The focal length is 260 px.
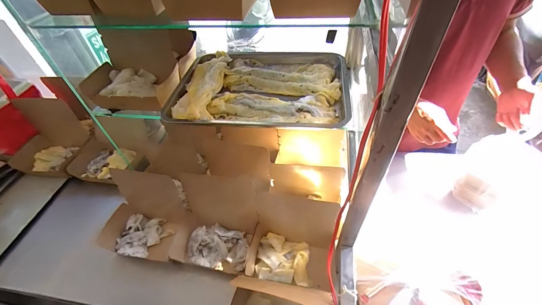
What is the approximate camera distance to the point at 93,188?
2.701ft

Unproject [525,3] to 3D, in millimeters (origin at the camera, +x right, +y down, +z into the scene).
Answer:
(627, -368, 636)

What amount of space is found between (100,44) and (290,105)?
160.4 centimetres

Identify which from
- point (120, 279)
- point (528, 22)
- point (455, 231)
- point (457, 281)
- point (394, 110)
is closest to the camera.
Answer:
point (394, 110)

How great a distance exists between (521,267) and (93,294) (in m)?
1.00

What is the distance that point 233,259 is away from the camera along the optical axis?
0.61m

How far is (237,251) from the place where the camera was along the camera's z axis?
61.6 centimetres

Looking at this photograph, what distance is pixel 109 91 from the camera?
58.9 centimetres

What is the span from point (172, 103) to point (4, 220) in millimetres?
684

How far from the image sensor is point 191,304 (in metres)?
0.57

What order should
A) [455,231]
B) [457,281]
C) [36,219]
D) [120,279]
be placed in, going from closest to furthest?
[457,281] < [120,279] < [455,231] < [36,219]

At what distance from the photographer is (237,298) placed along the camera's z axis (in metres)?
0.52

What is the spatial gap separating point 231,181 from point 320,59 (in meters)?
0.38

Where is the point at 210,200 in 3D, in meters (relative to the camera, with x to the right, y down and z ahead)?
(-0.148, 0.116, 0.628)

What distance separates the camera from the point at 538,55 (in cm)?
183.1

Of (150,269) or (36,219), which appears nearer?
(150,269)

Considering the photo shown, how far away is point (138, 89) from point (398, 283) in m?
0.71

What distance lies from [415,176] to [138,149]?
87.1 cm

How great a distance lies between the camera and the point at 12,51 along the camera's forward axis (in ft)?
3.17

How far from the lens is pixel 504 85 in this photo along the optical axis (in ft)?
2.19

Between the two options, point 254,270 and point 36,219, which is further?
point 36,219

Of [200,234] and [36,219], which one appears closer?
[200,234]

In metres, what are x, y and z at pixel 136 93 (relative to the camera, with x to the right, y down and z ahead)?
(-0.305, -0.133, 0.583)
